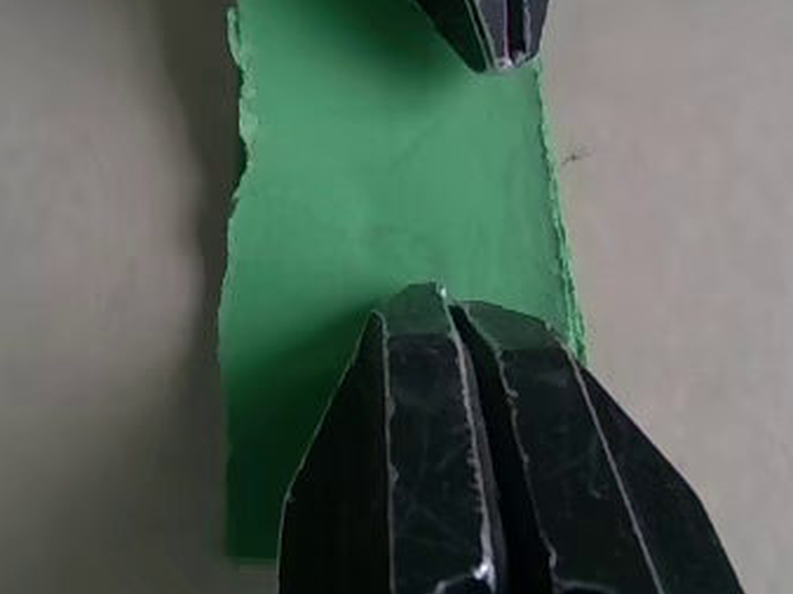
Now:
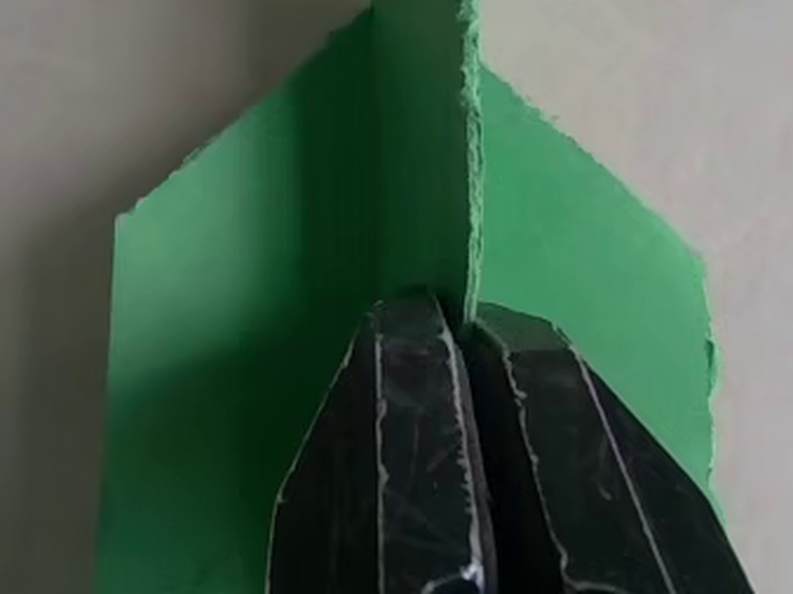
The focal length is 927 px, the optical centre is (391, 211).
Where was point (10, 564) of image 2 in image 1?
[209, 240]
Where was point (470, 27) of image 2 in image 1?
moved
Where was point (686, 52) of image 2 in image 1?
out of view
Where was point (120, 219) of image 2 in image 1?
moved
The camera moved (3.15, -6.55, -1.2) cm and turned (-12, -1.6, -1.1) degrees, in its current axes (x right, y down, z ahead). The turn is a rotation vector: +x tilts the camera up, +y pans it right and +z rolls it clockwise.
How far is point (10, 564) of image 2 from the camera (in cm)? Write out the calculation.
Match in image 1: (209, 240)
Lens distortion: small
With the camera's turn undone = (209, 240) rotated by (12, 1.6, 1.1) degrees = (235, 41)
Parallax in y = 41 - 564 = -523 px
Pixels from centre = 41 - 211 = -170 px
Depth = (focal length × move down - pixels from centre × move ahead) / parallax = (927 × (-6.55) - (-170) × (-1.2)) / (-523) = (-6071.85 - 204) / (-523) = -6275.85 / (-523) = 12.0 cm
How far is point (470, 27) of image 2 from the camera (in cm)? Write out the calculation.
Match in image 1: it moved, so can't triangulate
Depth ≈ 8.9 cm
